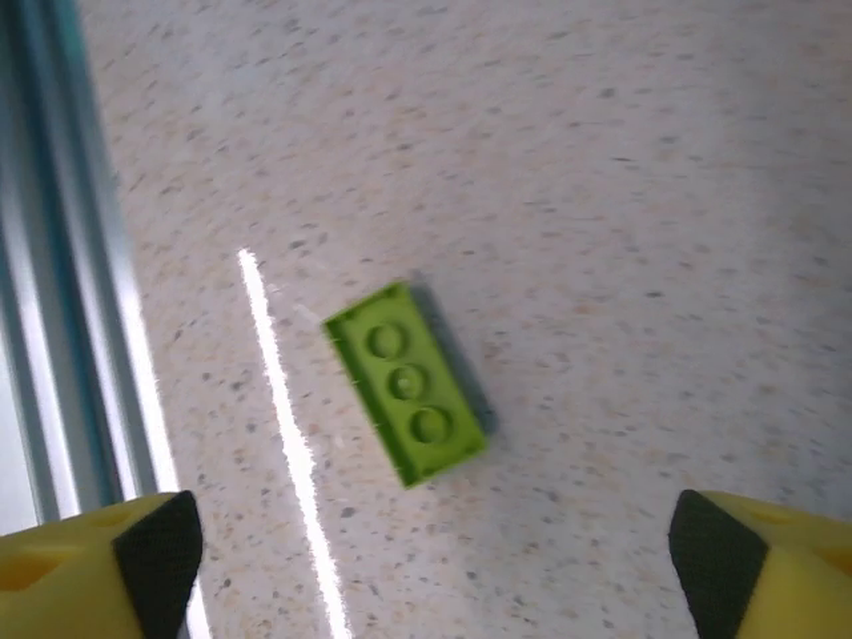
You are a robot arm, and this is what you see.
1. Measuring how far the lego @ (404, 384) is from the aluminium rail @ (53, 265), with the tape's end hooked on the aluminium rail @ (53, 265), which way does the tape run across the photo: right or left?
Right.
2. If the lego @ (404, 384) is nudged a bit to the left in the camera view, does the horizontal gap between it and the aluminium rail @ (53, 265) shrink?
Yes.
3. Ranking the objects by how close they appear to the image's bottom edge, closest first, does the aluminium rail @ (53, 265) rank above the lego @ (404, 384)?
No.
